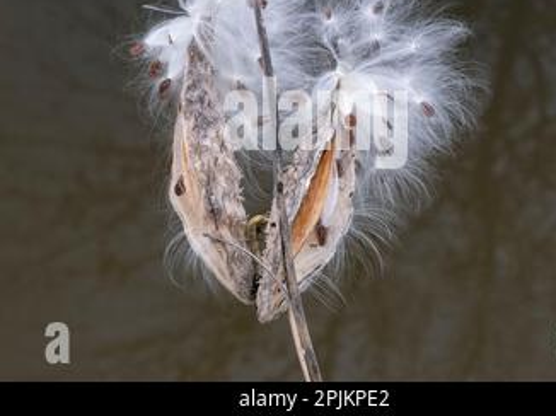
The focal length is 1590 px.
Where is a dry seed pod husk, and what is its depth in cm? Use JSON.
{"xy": [210, 181], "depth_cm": 54.7}
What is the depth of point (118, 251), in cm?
62.4
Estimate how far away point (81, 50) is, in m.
0.624
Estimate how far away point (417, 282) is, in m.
0.634
